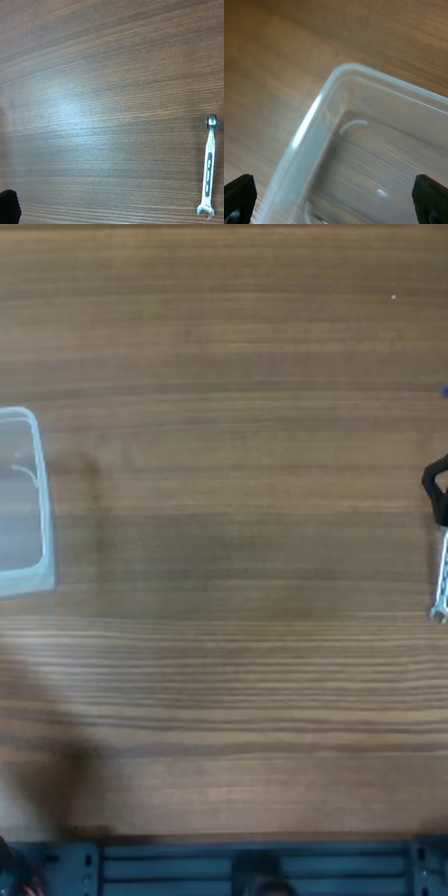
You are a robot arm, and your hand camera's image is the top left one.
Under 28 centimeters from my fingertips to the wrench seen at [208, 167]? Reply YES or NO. YES.
